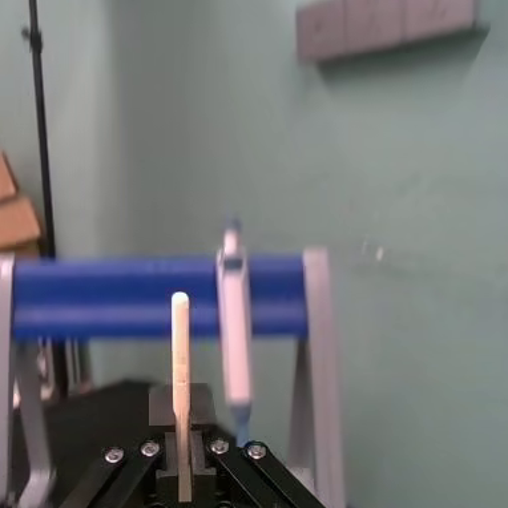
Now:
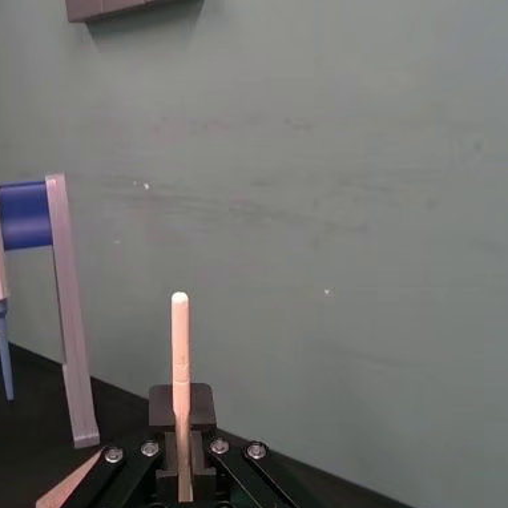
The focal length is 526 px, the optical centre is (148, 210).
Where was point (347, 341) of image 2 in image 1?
out of view
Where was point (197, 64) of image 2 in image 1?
[469, 113]
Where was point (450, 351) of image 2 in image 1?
out of view
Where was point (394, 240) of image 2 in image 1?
out of view
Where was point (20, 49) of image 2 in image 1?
[235, 92]
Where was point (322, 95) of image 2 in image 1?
out of view
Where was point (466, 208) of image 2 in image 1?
out of view
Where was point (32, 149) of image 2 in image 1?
[238, 198]
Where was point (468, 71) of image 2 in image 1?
out of view
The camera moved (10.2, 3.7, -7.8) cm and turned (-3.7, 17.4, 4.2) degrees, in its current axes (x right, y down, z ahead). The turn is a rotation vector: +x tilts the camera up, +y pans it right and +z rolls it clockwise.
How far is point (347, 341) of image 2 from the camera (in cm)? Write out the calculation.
Same point in image 1: out of view, so can't triangulate
Depth by eye ~ 73.7 cm
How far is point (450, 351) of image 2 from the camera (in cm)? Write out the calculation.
Same point in image 1: out of view, so can't triangulate
Depth by eye ~ 65.0 cm
